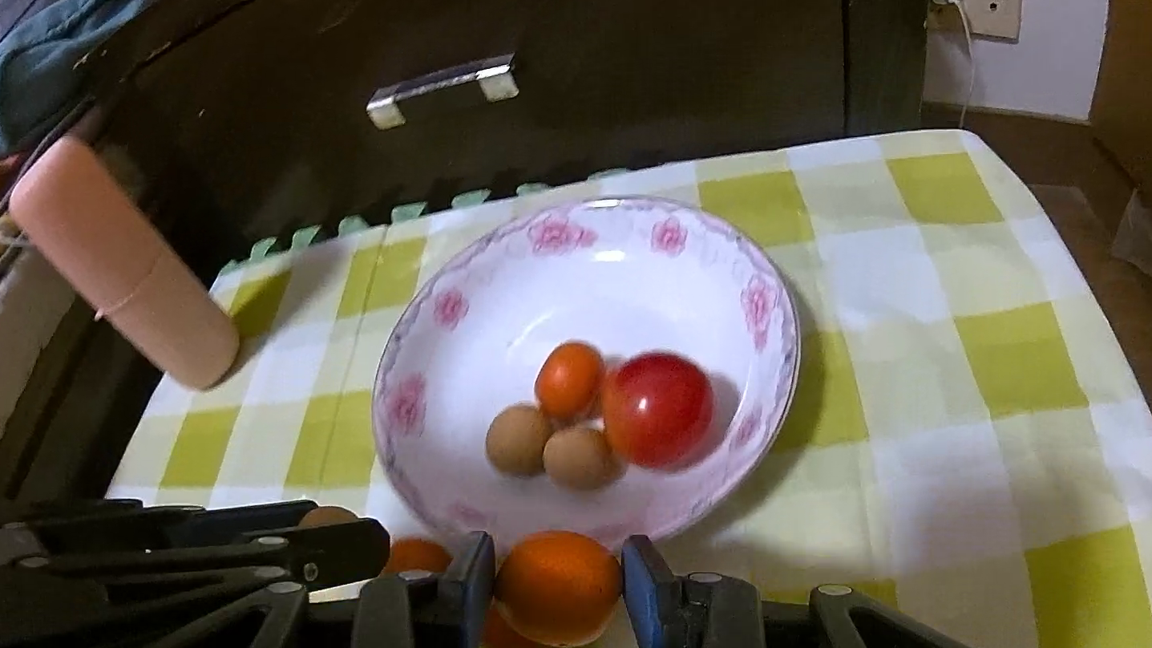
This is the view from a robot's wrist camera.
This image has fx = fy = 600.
How wide must the gripper open to fit around the small orange @ (x=559, y=581), in inches? Leave out the unit.
1.1
I need the width of the big red tomato @ (x=658, y=400). Report lengths in inches. Leave out the unit.
1.6
What is the distance between the camera and the small orange @ (x=559, y=581), in inches? Leave out the unit.
5.1
what depth is the big red tomato @ (x=658, y=400) at
Report lengths in inches. Leave out the unit.
8.1
